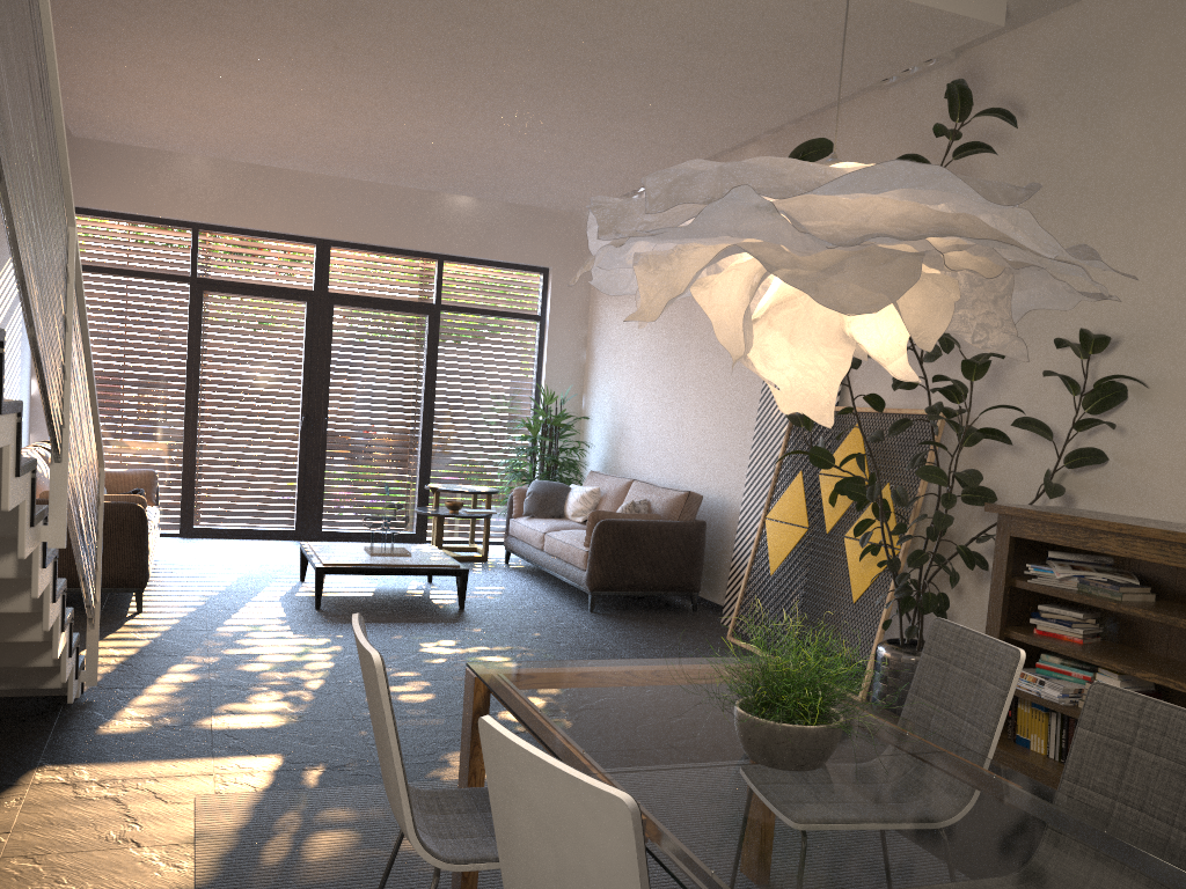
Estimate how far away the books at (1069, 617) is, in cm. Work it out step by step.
Opposite edges: (1037, 611), (1097, 623)
True size ≈ 26.9 cm
Size in the image = √((1097 - 1037)² + (623 - 611)²) = 61 px
Focal length ≈ 1030 px
Distance = focal length × true size / size in the image = 1030 × 26.9 / 61 = 454.2 cm
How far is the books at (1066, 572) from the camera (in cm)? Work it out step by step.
Opposite edges: (1025, 571), (1096, 571)
True size ≈ 31.1 cm
Size in the image = 1096 - 1025 = 71 px
Distance = focal length × true size / size in the image = 1030 × 31.1 / 71 = 451.2 cm
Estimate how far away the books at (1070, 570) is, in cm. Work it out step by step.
Opposite edges: (1026, 568), (1095, 572)
True size ≈ 30.5 cm
Size in the image = √((1095 - 1026)² + (572 - 568)²) = 69 px
Distance = focal length × true size / size in the image = 1030 × 30.5 / 69 = 455.3 cm
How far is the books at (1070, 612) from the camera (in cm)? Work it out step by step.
Opposite edges: (1037, 609), (1097, 616)
True size ≈ 26.8 cm
Size in the image = √((1097 - 1037)² + (616 - 609)²) = 60 px
Distance = focal length × true size / size in the image = 1030 × 26.8 / 60 = 460.1 cm
